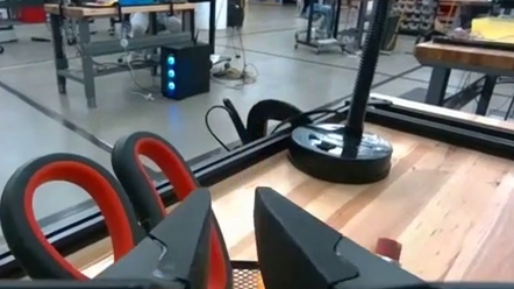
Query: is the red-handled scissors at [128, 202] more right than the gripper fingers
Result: no
